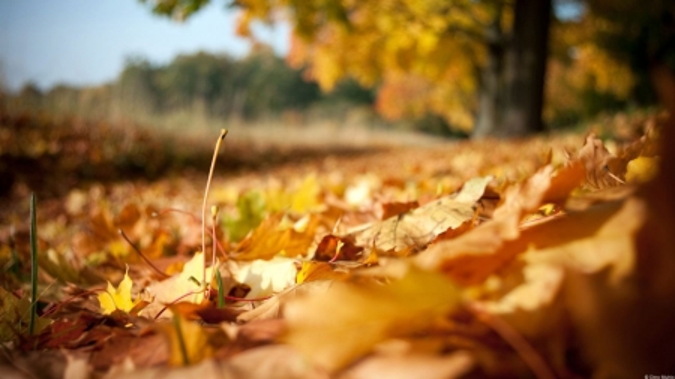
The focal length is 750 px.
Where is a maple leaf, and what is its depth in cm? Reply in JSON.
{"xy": [366, 315], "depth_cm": 33.5}
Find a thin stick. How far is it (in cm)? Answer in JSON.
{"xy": [206, 199], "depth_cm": 52.6}
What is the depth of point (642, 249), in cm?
32.7
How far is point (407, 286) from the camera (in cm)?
33.0
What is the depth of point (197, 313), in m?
0.442
